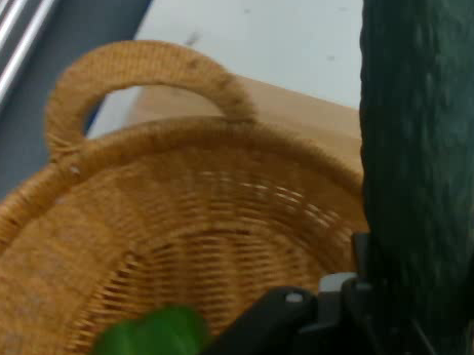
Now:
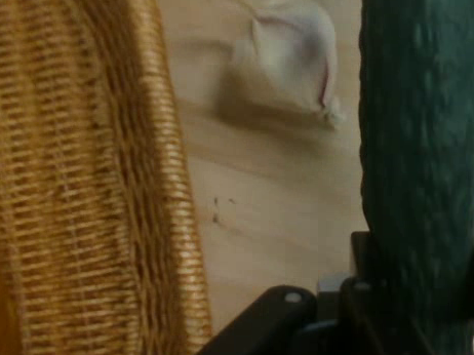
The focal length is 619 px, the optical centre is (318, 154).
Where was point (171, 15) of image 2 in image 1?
hidden
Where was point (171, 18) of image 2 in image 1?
hidden
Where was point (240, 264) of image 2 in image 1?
out of view
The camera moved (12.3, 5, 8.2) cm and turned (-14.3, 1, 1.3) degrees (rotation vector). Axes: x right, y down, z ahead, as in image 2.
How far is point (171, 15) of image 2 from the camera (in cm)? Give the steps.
Match in image 1: hidden, so can't triangulate
Depth by eye ≈ 27.6 cm
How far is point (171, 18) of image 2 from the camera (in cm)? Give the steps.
Match in image 1: hidden, so can't triangulate
Depth by eye ≈ 27.6 cm
